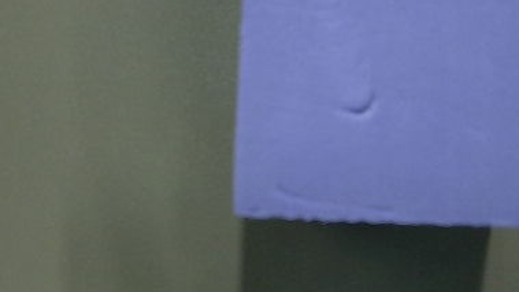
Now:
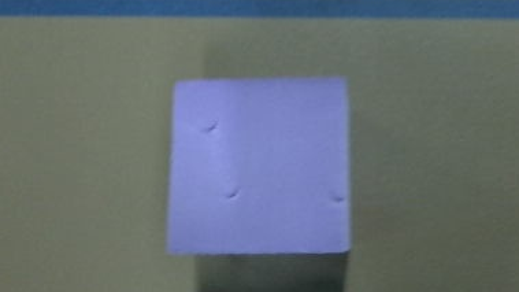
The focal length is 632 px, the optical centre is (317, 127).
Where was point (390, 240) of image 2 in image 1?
out of view
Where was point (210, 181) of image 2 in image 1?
[318, 81]
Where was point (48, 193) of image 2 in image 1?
out of view
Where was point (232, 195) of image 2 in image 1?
[362, 109]
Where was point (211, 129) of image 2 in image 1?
out of view
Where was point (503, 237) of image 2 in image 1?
out of view
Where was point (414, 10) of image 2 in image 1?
out of view
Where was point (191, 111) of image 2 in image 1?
out of view
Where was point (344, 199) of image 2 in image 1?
out of view
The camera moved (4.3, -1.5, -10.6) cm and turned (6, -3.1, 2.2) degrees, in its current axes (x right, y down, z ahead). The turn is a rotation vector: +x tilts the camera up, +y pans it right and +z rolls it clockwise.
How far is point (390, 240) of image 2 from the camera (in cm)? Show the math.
Same point in image 1: out of view, so can't triangulate
Depth by eye ~ 26.7 cm
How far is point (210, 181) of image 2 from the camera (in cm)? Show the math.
Same point in image 1: (318, 81)
Lens distortion: small
Without the rotation = (318, 81) rotated by (-6, 3.1, -2.2) degrees = (352, 147)
Shift in x = 352 - 210 = 142 px
Pixels from centre = 352 - 317 = 35 px
Depth = (focal length * move right - pixels from centre * move ahead) / shift = (632 * 4.3 - 35 * (-10.6)) / 142 = (2717.6 - (-371)) / 142 = 3088.6 / 142 = 21.8 cm
